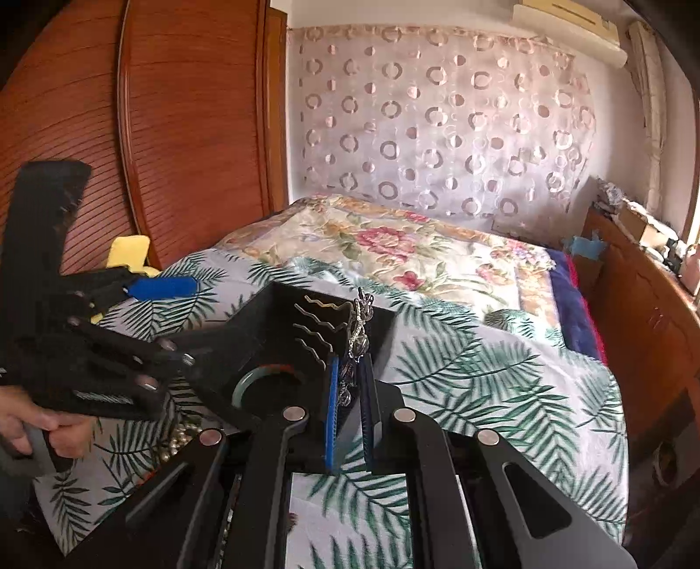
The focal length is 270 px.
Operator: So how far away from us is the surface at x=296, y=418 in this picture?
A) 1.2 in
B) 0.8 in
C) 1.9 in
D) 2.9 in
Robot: D
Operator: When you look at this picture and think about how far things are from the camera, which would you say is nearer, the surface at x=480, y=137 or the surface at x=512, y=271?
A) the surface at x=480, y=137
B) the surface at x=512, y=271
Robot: B
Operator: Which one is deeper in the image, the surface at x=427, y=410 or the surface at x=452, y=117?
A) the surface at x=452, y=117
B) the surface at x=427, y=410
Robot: A
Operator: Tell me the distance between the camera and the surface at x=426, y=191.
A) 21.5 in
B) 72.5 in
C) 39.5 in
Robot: B
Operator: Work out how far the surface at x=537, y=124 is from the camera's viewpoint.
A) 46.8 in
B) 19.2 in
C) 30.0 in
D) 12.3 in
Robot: A
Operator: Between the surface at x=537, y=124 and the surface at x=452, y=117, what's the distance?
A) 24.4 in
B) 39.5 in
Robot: A
